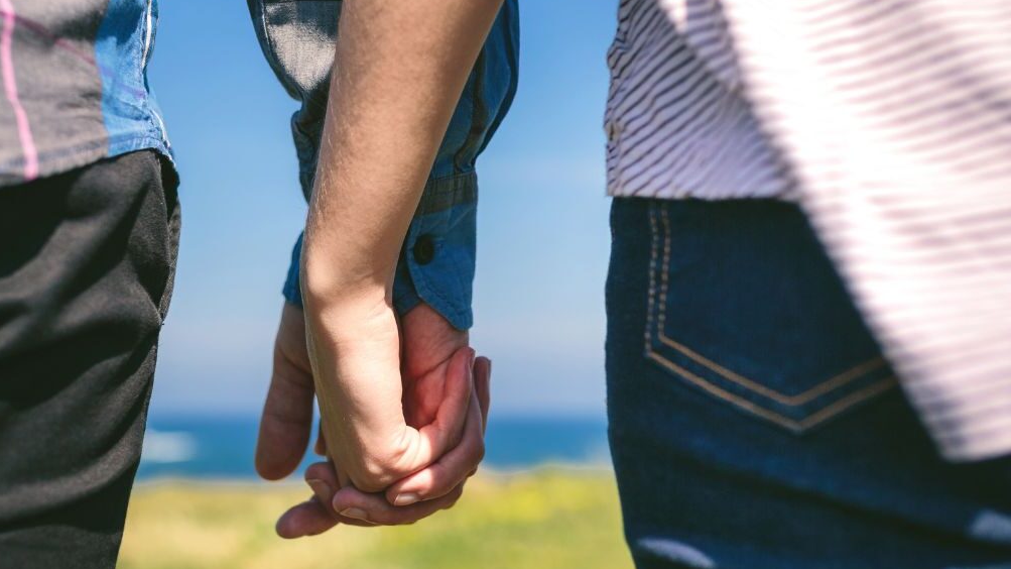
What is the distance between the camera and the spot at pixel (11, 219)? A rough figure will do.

940 millimetres.

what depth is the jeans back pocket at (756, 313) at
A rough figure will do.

888 millimetres.

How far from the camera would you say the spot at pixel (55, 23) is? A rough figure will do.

965 millimetres.

